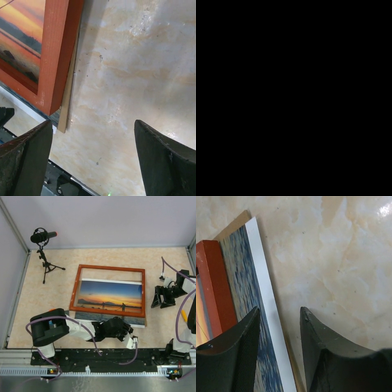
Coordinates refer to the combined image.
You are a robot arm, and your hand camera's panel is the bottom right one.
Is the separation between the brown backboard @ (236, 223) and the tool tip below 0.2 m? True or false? true
